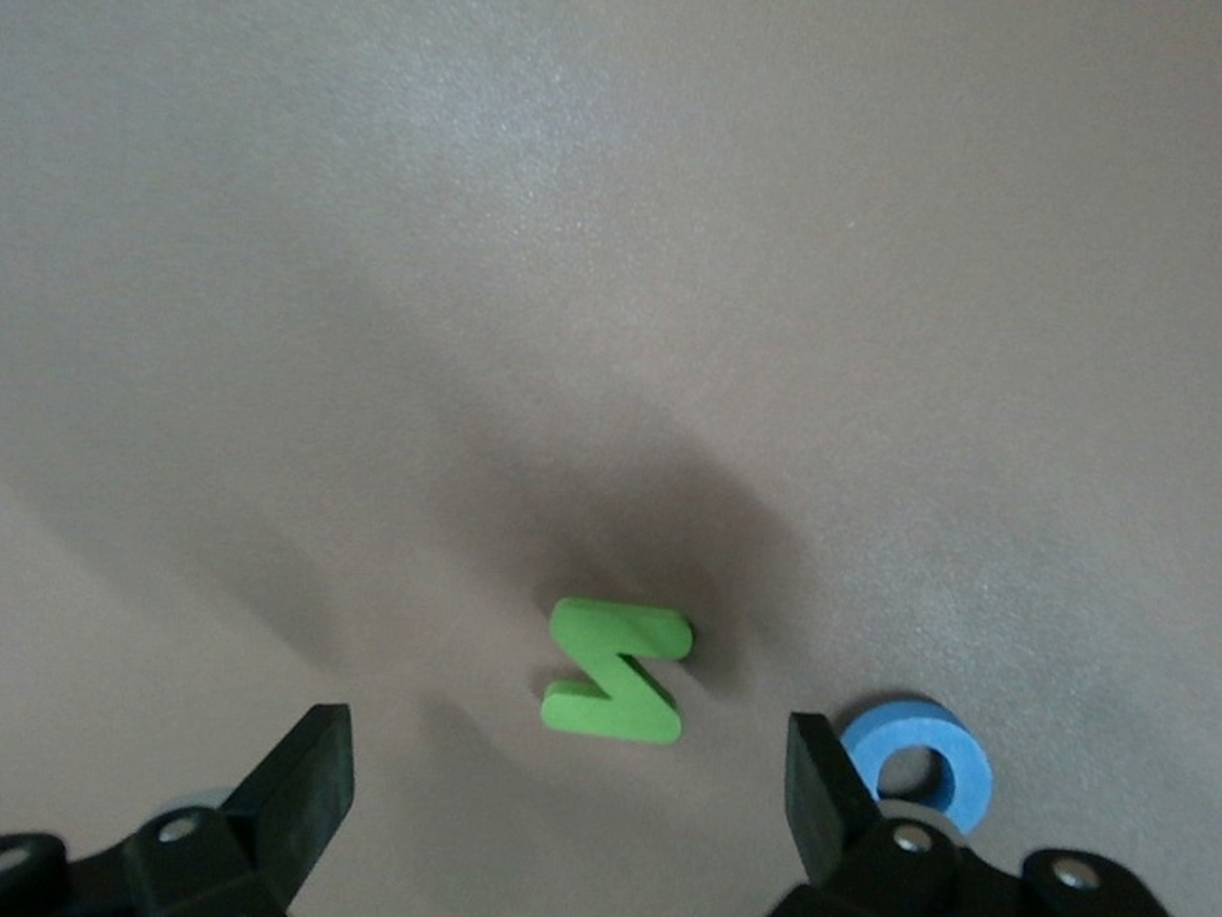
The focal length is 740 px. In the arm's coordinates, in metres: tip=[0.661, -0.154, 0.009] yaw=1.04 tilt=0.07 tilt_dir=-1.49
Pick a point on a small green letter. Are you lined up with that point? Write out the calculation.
Small green letter: at (625, 705)
Where the gripper would land: (573, 733)
Error right in the picture: about 0.012 m
Error up in the picture: about 0.008 m
Picture right, in the arm's axes = (cos(yaw), sin(yaw)) = (cos(1.04), sin(1.04)) = (0.506, 0.862)
Picture up, in the arm's axes = (-sin(yaw), cos(yaw)) = (-0.862, 0.506)
Move = error right * picture right + error up * picture up = 0.012 * (0.506, 0.862) + 0.008 * (-0.862, 0.506) = (-0.001, 0.014) m
New position = tip + move = (0.661, -0.154) + (-0.001, 0.014) = (0.660, -0.140) m
Distance to move = sqrt((-0.001)^2 + 0.014^2) = 0.014 m
Lined up (within 0.02 m)? 0.014 < 0.02, so yes
